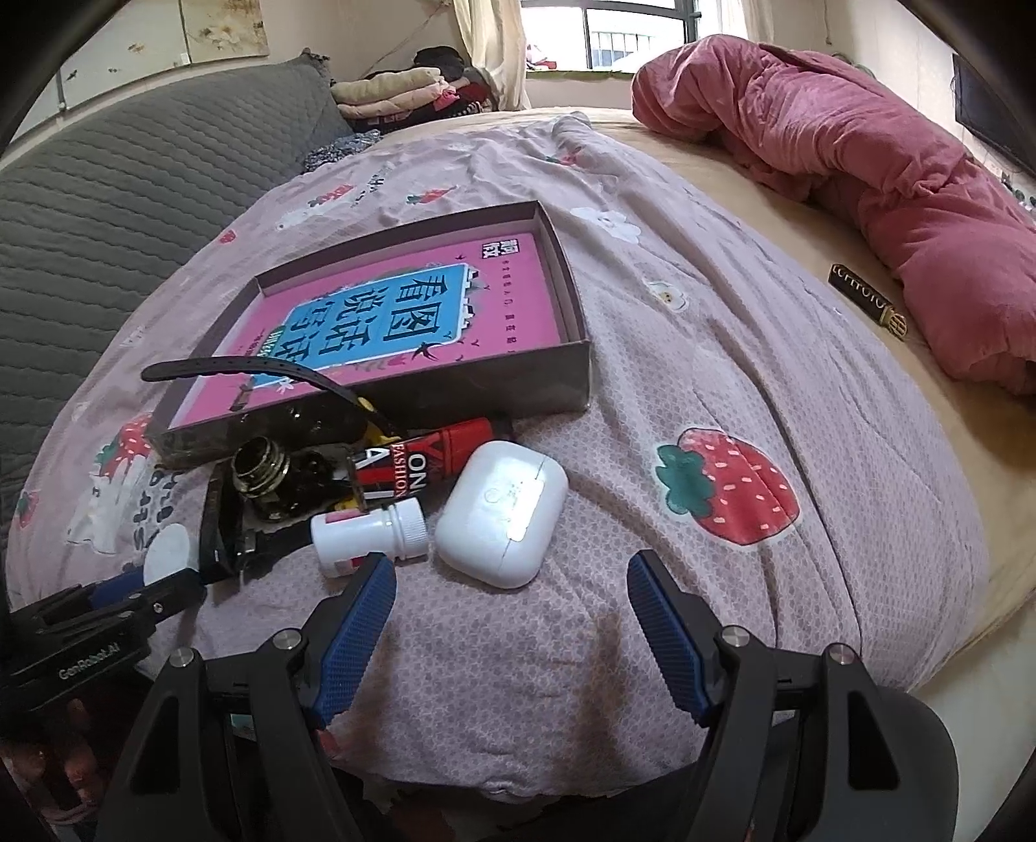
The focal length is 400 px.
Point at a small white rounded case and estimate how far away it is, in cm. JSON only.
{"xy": [498, 519], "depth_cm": 15.1}
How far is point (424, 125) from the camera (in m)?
1.222
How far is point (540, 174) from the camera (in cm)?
47.6
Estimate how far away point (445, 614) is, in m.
0.143
